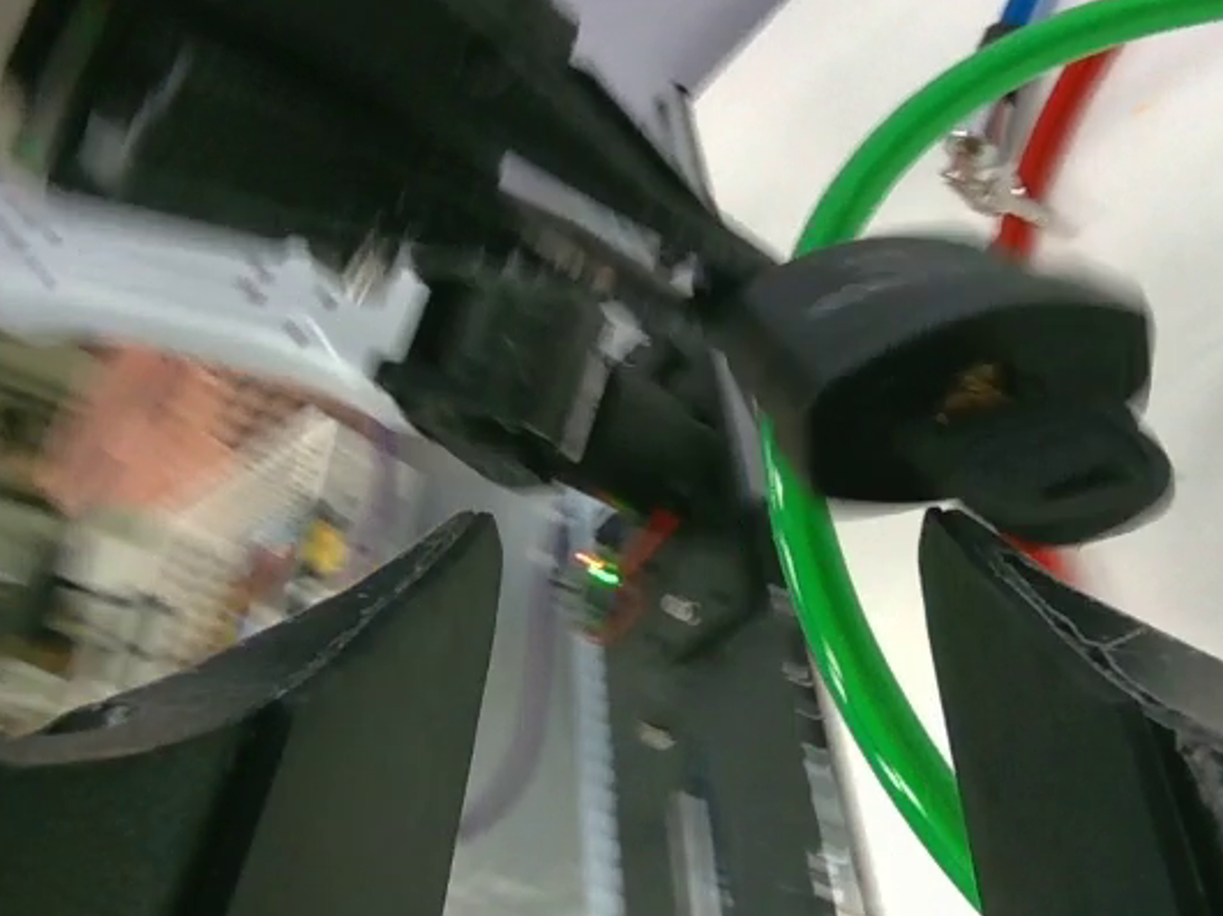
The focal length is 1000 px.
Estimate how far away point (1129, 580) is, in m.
0.301
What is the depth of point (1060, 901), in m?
0.089
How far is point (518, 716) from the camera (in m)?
0.509
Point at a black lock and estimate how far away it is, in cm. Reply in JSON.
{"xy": [944, 368], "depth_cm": 15.6}
